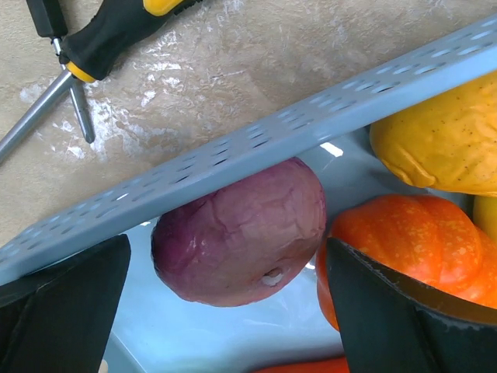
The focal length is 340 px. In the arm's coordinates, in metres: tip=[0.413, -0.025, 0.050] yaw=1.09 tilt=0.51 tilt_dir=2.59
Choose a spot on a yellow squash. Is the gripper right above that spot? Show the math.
Yellow squash: at (477, 141)
Where the gripper would land: (226, 243)
Gap right in the picture ~ 0.090 m
Gap up in the picture ~ 0.049 m
Picture right, in the arm's axes = (cos(yaw), sin(yaw)) = (cos(1.09), sin(1.09)) = (0.462, 0.887)
Picture up, in the arm's axes = (-sin(yaw), cos(yaw)) = (-0.887, 0.462)
Move = gap right * picture right + gap up * picture up = 0.090 * (0.462, 0.887) + 0.049 * (-0.887, 0.462) = (-0.002, 0.102) m
New position = tip + move = (0.413, -0.025) + (-0.002, 0.102) = (0.411, 0.077) m
Distance to move = sqrt((-0.002)**2 + 0.102**2) = 0.102 m
Lined up (within 0.02 m)? 0.102 >= 0.02, so no
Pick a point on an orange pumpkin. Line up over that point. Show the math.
Orange pumpkin: at (415, 233)
Where the gripper would land: (226, 243)
Gap right in the picture ~ 0.077 m
Gap up in the picture ~ 0.010 m
Picture right, in the arm's axes = (cos(yaw), sin(yaw)) = (cos(1.09), sin(1.09)) = (0.462, 0.887)
Picture up, in the arm's axes = (-sin(yaw), cos(yaw)) = (-0.887, 0.462)
Move = gap right * picture right + gap up * picture up = 0.077 * (0.462, 0.887) + 0.010 * (-0.887, 0.462) = (0.027, 0.073) m
New position = tip + move = (0.413, -0.025) + (0.027, 0.073) = (0.440, 0.048) m
Distance to move = sqrt(0.027**2 + 0.073**2) = 0.078 m
Already lined up (within 0.02 m)? 0.078 >= 0.02, so no
